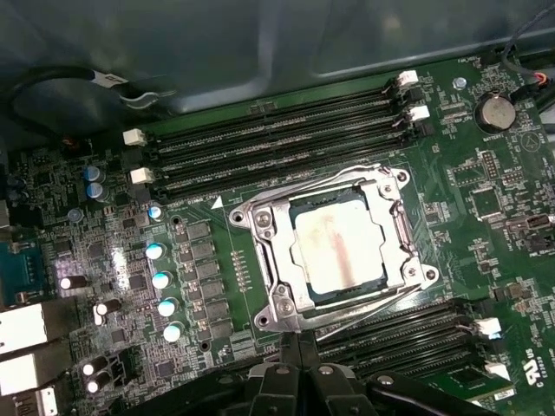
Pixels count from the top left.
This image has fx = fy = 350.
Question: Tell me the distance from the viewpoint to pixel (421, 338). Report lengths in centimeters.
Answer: 17.9

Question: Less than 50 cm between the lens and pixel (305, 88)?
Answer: yep

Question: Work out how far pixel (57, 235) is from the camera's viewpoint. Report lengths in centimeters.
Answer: 17.7

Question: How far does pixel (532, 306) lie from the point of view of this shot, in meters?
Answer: 0.189

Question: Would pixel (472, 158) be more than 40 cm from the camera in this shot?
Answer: nope

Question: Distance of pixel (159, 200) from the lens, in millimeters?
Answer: 172

